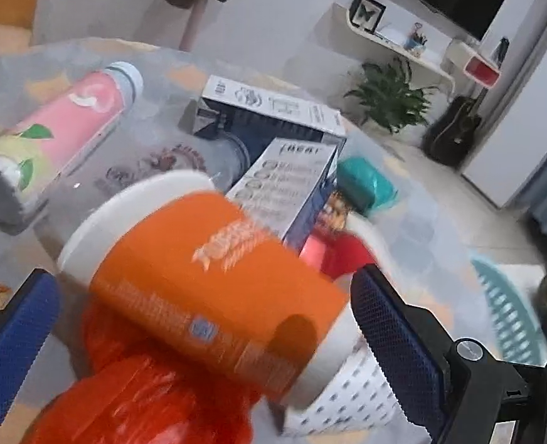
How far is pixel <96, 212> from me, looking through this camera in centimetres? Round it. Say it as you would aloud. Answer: Fifteen centimetres.
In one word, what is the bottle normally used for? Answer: Drinking
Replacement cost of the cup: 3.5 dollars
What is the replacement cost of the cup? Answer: 3.5 dollars
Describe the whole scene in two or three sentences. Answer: A cluttered group of items sits on a table, including an orange and white cup lying on its side, a crumpled red plastic bag, a pink bottle and some boxes. Dark gripper fingers reach in from the edges of the view. In the background there are a green plant, a wall shelf and what looks like a guitar.
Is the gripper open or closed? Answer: It is open.
